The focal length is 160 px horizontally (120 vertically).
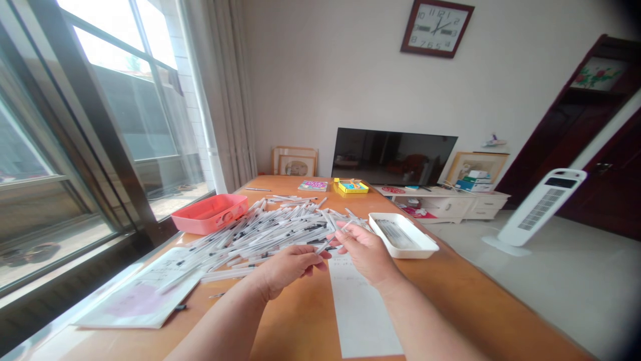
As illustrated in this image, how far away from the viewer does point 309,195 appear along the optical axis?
85.9 centimetres

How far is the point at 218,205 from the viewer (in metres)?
0.629

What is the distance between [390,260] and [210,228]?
0.484 meters

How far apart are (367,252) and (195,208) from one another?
57.8 centimetres

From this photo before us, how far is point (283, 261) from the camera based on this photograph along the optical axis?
257 millimetres

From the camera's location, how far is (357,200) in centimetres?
84.0

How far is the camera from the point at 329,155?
1622mm

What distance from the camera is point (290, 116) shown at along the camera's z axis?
1420mm

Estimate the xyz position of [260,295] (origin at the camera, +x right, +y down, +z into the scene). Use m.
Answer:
(-0.086, 0.203, 0.222)

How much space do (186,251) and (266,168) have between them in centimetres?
161.1

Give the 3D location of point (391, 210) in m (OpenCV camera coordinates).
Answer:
(0.317, 0.150, 0.726)

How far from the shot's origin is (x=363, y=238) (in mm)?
292

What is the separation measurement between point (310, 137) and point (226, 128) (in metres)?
0.792

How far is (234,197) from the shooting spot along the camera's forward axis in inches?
25.25

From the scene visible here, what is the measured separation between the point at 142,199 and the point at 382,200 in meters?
1.170

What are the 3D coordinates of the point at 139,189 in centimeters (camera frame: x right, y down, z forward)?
(-83.6, 2.9, 73.3)

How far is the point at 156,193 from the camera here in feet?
8.556

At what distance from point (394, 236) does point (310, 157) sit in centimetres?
147.6
